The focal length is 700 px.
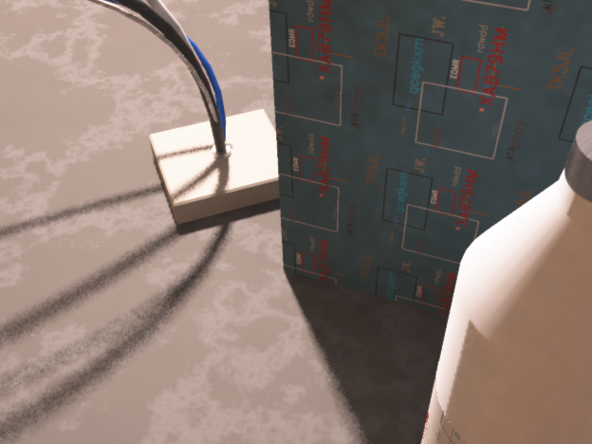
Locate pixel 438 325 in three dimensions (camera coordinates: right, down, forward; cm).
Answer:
(11.6, 8.4, 56.3)

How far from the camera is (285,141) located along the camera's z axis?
19.88 inches

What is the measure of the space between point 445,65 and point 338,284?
237 mm

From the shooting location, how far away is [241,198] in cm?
65.6

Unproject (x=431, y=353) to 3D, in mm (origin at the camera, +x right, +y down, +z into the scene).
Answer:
(106, 103, 545)

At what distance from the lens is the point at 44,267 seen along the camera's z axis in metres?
0.619

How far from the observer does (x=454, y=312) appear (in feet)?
0.988

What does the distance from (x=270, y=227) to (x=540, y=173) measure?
0.275 m

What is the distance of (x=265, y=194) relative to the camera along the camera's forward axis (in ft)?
2.175

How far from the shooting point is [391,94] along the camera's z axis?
443mm

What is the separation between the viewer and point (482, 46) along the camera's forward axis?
39.8 centimetres

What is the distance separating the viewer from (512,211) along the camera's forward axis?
0.471 meters

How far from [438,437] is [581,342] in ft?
0.401

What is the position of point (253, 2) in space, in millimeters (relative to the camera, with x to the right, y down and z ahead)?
(-57, -297, 949)

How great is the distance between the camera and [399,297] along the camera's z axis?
57.6 cm
